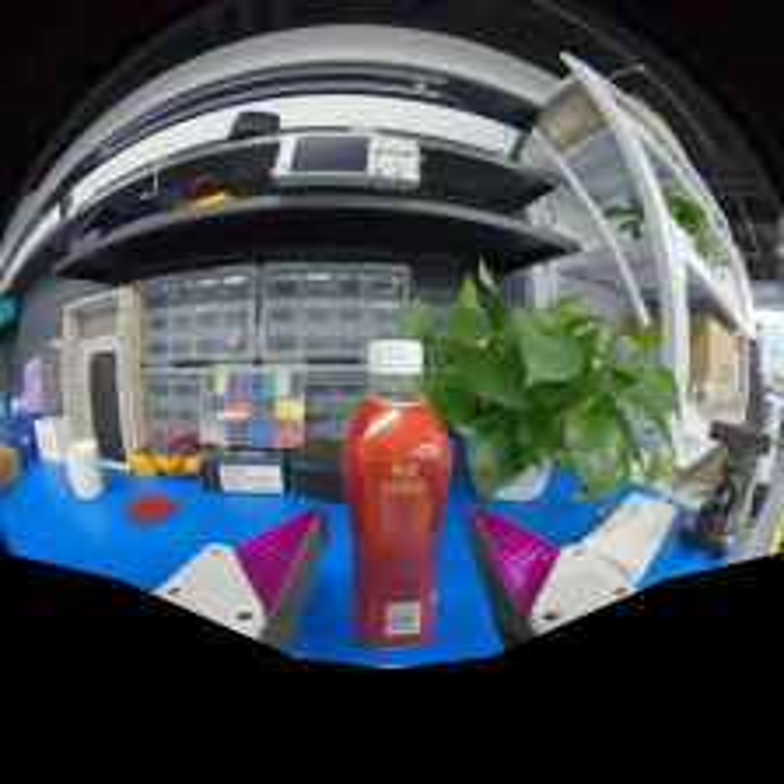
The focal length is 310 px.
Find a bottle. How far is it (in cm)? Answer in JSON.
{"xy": [397, 456], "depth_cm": 14.2}
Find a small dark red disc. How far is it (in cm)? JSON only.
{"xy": [148, 509], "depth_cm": 30.5}
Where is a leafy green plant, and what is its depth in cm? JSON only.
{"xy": [586, 397], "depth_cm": 28.8}
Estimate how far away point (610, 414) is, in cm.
26.4
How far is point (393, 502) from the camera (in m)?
0.147
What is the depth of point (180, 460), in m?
0.426
